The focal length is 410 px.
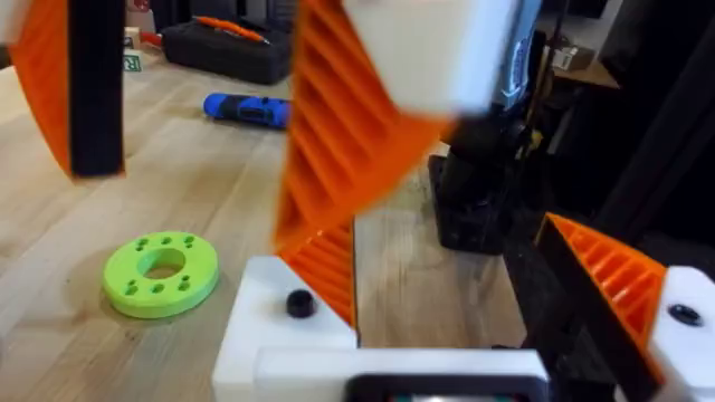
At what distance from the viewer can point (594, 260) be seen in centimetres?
8.3

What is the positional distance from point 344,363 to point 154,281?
291 mm

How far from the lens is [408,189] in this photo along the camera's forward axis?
1.742 feet

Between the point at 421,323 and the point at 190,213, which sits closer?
the point at 421,323

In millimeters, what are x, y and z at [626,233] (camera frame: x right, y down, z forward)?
(158, 17, 236)

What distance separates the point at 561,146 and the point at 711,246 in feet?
2.553

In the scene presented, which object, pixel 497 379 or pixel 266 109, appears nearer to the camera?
pixel 497 379

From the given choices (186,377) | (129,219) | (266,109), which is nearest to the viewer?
(186,377)

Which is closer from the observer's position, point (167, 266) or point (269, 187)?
point (167, 266)

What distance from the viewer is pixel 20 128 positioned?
520 millimetres

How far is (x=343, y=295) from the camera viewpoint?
110 millimetres

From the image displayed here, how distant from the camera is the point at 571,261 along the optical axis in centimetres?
8.9

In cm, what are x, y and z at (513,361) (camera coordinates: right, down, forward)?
(3.0, 2.9, 7.7)

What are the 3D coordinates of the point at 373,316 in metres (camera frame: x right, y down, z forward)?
(0.017, 0.096, 0.351)

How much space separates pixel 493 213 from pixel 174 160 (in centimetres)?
39.0

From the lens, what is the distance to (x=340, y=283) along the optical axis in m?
0.114

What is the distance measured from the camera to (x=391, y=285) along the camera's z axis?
1.259 feet

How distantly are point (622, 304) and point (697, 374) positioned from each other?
0.015 meters

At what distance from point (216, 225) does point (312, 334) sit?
1.155 feet

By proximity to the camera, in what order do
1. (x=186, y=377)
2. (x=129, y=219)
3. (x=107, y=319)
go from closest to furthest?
(x=186, y=377) < (x=107, y=319) < (x=129, y=219)

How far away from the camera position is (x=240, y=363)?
3.35 inches

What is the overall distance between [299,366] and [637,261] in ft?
0.231

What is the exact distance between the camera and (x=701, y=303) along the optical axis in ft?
0.228
